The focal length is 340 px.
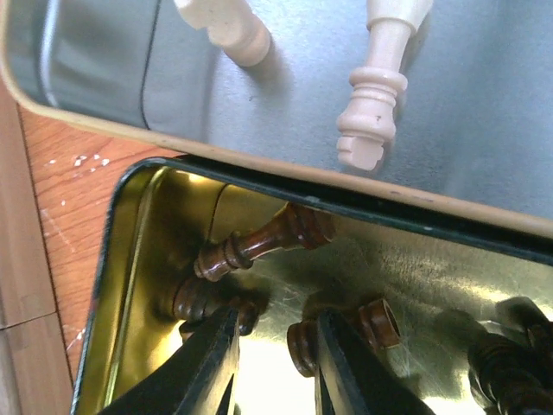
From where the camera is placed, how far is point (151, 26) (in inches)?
5.17

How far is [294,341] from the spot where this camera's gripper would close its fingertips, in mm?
10

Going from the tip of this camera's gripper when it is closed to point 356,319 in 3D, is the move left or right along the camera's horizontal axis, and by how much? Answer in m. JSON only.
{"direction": "right", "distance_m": 0.022}

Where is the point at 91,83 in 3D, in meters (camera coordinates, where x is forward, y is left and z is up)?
(0.111, 0.061, 0.041)

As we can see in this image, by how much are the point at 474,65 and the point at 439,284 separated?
0.066m

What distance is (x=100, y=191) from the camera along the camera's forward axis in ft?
0.486

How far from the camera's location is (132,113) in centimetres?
13.1

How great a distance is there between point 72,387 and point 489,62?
0.207 metres

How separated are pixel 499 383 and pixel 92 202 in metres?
0.159

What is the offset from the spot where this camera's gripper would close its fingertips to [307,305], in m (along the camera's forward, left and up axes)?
(0.019, -0.009, -0.001)

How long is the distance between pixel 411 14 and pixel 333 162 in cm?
4.7

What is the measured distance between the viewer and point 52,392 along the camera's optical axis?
0.145 metres

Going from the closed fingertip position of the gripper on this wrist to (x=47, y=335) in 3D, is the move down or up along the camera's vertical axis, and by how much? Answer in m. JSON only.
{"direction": "down", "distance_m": 0.025}

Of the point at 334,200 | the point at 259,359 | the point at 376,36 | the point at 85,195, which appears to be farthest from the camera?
the point at 85,195

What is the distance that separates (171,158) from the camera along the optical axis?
71mm

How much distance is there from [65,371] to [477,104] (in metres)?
0.195

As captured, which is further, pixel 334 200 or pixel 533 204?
pixel 533 204

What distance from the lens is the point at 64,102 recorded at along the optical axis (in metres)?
0.097

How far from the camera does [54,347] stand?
0.150 m

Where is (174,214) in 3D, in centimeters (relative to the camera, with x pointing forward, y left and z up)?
(10.0, 3.0, -0.3)

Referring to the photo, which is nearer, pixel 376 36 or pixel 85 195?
pixel 376 36

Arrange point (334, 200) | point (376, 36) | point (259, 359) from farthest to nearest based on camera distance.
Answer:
point (259, 359) > point (376, 36) > point (334, 200)

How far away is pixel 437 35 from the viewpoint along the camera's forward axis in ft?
0.334

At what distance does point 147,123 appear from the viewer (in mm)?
136

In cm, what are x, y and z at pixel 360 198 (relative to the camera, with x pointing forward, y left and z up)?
(6.1, -1.5, 0.1)

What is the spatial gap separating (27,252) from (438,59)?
18.1cm

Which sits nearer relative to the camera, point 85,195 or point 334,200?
point 334,200
